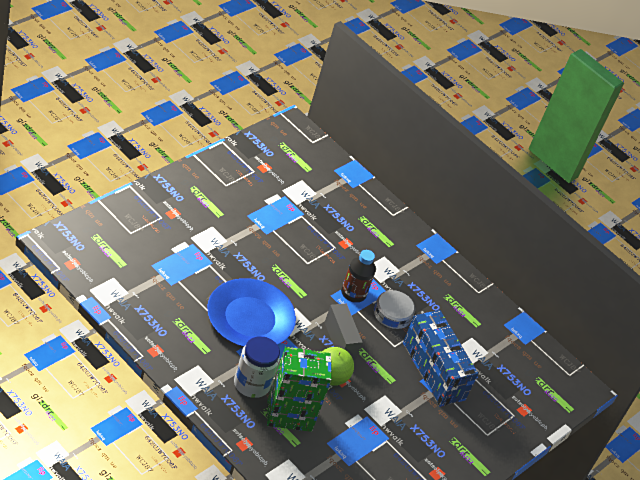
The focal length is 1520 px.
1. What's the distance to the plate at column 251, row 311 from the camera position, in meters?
approx. 3.17 m
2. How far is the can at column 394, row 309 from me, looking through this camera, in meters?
approx. 3.22 m
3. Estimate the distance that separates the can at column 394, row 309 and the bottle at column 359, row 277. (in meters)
approx. 0.10 m
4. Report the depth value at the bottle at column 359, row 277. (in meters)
approx. 3.20 m
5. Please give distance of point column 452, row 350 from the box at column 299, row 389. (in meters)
approx. 0.37 m
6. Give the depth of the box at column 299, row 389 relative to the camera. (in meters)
approx. 2.89 m
